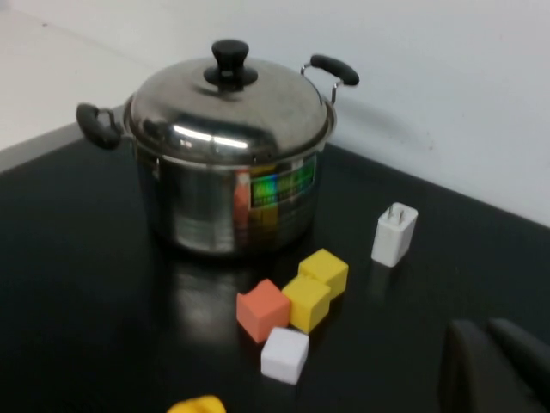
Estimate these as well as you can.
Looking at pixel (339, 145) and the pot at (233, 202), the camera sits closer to the pot at (233, 202).
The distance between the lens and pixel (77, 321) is 0.489 m.
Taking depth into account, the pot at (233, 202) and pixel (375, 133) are 0.337 m apart.
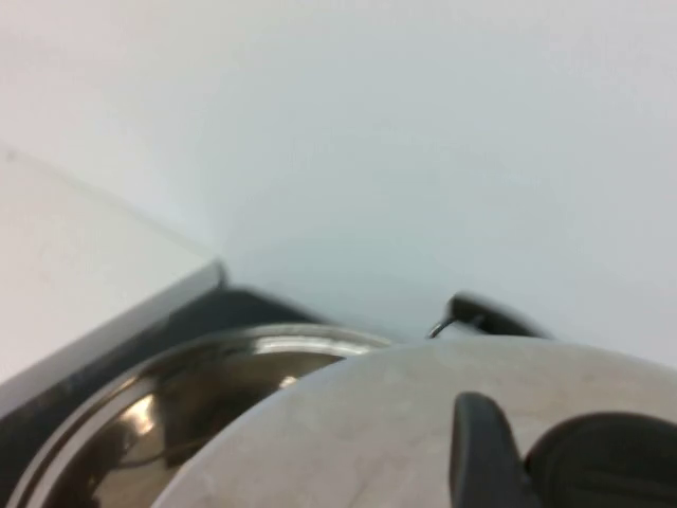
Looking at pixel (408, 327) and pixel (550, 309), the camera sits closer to pixel (550, 309).
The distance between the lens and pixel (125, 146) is 0.738 m.
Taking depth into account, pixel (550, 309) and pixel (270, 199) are 0.281 m apart.
